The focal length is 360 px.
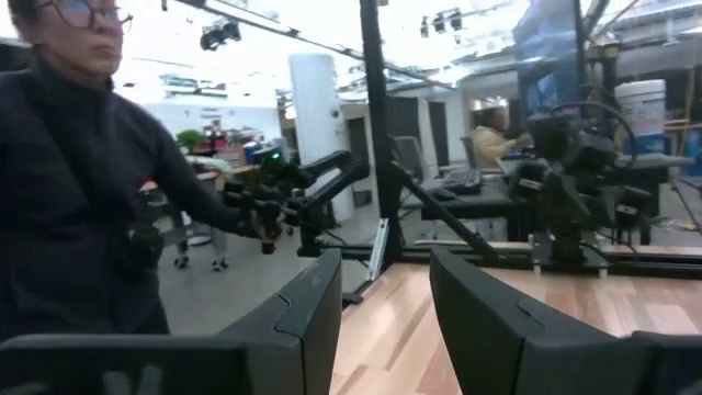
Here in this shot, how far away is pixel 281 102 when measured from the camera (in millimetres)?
4917

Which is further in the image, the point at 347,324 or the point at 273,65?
the point at 273,65

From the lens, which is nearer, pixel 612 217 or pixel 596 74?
pixel 612 217

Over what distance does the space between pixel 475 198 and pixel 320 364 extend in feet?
3.700

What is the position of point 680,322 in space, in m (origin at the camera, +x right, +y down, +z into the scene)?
(0.446, 0.167, 0.480)

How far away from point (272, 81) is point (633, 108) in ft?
14.608

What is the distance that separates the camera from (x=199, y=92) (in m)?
4.645

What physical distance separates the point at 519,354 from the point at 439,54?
504.5 centimetres

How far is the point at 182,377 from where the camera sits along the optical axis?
3.7 centimetres

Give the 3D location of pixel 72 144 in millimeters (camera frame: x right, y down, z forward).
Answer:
(-451, -89, 572)

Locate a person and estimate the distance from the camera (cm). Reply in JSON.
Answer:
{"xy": [76, 188], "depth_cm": 57.8}

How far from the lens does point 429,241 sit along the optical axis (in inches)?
35.03

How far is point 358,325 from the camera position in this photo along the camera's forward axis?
0.576 metres

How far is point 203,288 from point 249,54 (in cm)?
307.3

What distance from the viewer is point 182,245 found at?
12.608 feet

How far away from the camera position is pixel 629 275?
626mm

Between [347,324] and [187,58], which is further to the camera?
[187,58]

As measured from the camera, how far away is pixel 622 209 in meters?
0.513
